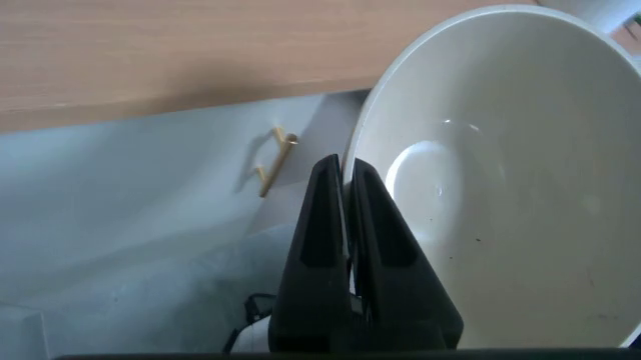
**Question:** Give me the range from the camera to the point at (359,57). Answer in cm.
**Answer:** Its depth is about 26 centimeters.

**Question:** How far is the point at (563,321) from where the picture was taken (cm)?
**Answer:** The depth is 16 centimeters.

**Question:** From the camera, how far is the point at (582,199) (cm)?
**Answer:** Around 17 centimeters.

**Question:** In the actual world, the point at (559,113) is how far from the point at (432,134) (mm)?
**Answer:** Estimated: 65 millimeters.

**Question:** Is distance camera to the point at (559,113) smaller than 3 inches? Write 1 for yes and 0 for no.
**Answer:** 0

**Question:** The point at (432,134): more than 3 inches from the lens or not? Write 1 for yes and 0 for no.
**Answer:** 1

